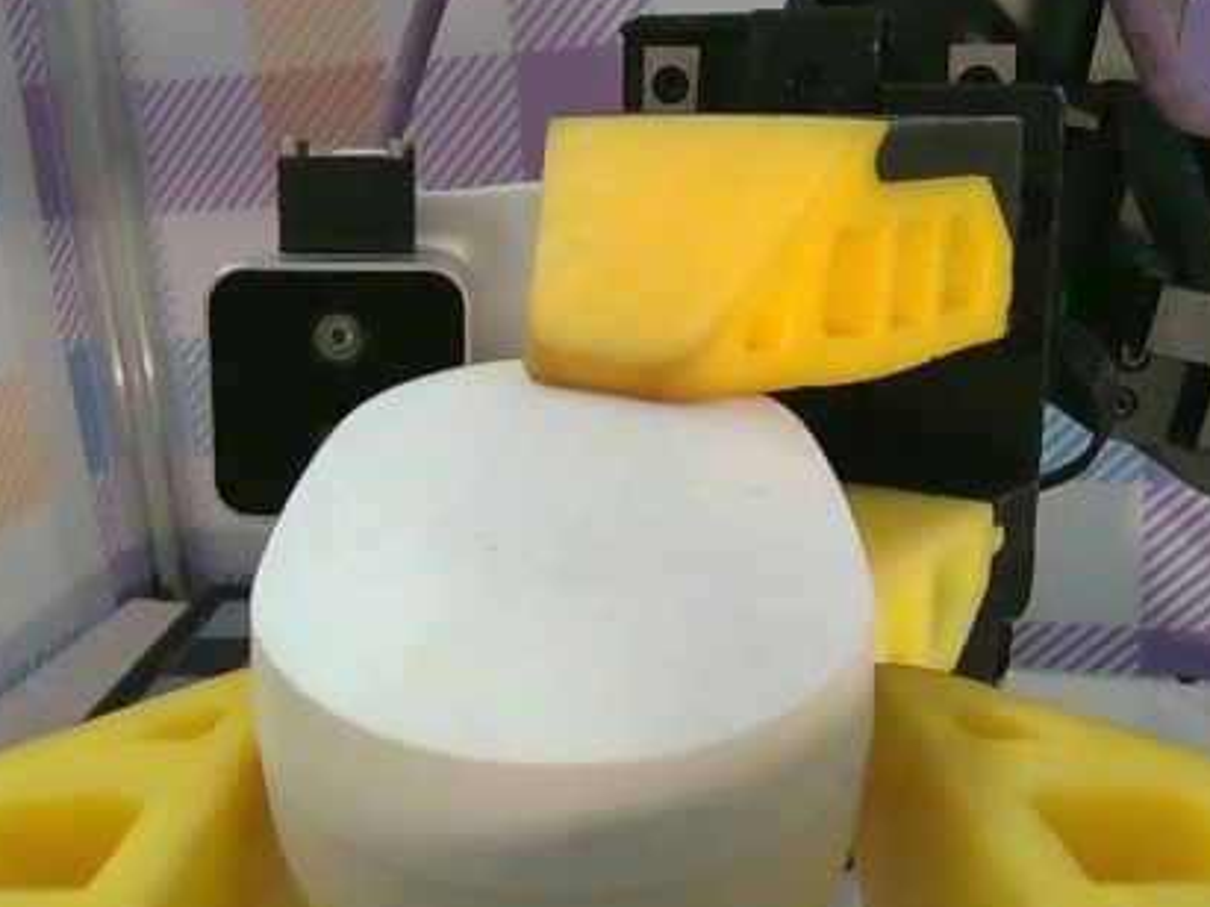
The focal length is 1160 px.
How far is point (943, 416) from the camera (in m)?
0.158
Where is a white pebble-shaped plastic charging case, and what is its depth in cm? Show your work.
Position in the image: (563, 622)
Opposite edges: (254, 680), (869, 680)
Apparent size = 869 − 254 = 615 px
Real size ≈ 3.7 cm
Distance = focal length × real size ÷ apparent size = 1160 × 3.7 ÷ 615 = 7.0 cm
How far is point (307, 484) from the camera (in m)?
0.083
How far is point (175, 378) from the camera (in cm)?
81.5
